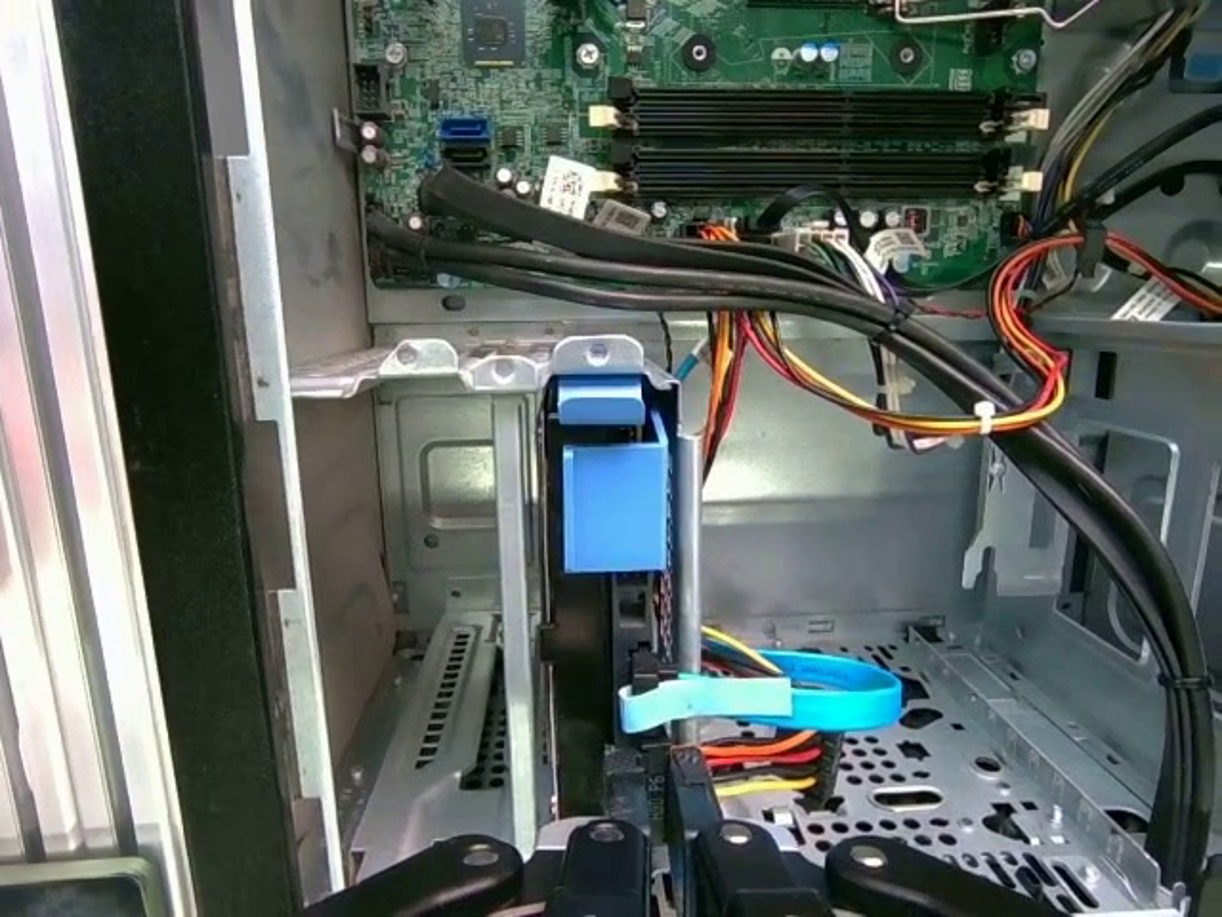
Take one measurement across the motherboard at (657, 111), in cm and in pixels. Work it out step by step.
True size ≈ 23.5 cm
Opposite edges: (354, 75), (1024, 155)
Apparent size = sqrt((1024 - 354)^2 + (155 - 75)^2) = 675 px
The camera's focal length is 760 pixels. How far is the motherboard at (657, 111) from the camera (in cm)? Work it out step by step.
Depth = focal length * true size / apparent size = 760 * 23.5 / 675 = 26.5 cm
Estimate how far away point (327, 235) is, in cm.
23.7
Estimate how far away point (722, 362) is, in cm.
23.0
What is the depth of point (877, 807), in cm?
22.2
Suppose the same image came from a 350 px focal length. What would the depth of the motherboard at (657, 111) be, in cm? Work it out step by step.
Depth = focal length * true size / apparent size = 350 * 23.5 / 675 = 12.2 cm
